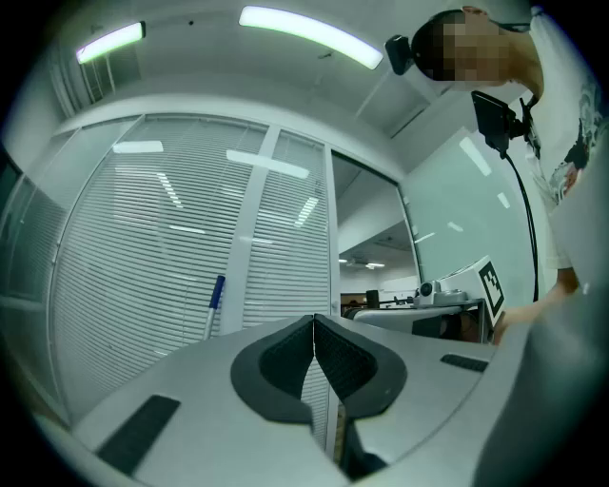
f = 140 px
* **far object point column 214, row 173 vs point column 369, row 131:** point column 369, row 131
* **dist point column 182, row 272 to point column 423, row 177:** 1934 millimeters
* **range to point column 227, row 156:** 760 millimeters
* **measured distance point column 317, row 139 to point column 256, row 144:** 532 millimeters
